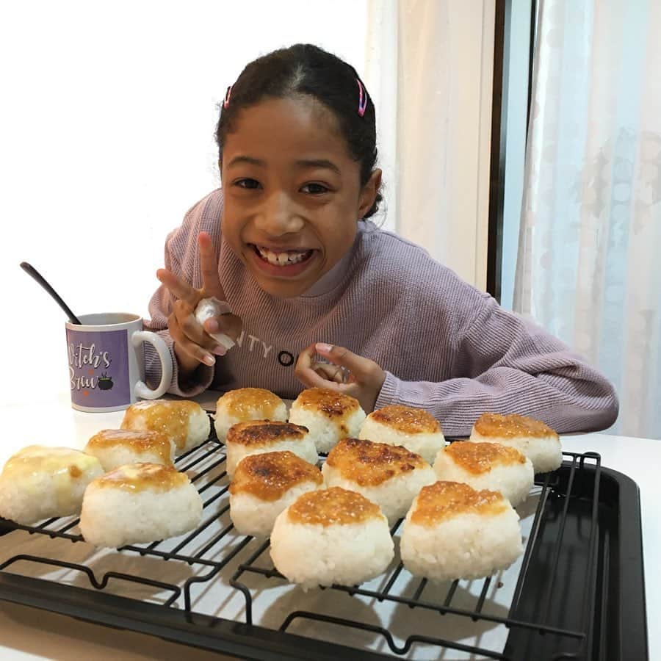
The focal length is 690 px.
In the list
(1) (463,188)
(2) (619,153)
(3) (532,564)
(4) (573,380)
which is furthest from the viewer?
(1) (463,188)

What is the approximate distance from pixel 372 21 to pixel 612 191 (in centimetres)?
92

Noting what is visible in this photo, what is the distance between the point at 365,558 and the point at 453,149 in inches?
73.1

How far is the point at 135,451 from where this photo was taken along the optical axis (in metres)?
0.75

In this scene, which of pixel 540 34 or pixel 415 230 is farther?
pixel 415 230

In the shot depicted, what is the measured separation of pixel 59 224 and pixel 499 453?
1.84 metres

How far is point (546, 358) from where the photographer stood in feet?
3.81

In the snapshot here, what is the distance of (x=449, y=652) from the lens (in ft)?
1.68

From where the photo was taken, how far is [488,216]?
220 cm

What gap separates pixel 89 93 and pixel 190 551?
187 centimetres

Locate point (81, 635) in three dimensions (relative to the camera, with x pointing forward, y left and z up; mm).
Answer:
(550, 198, -243)

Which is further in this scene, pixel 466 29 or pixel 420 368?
pixel 466 29

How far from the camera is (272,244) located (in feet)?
3.77

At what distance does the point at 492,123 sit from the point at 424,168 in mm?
248

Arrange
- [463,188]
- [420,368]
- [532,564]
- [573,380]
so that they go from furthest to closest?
[463,188], [420,368], [573,380], [532,564]

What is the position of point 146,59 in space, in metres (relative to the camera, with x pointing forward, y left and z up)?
(2.19, 0.58, 0.86)

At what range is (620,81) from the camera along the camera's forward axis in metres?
1.86

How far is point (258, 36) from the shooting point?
2232 mm

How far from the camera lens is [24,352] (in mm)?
2154

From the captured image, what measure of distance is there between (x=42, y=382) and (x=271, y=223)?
138 centimetres

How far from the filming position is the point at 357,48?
2.24 meters

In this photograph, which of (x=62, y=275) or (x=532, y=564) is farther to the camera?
(x=62, y=275)

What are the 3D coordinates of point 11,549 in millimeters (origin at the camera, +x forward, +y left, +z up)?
(658, 304, -209)
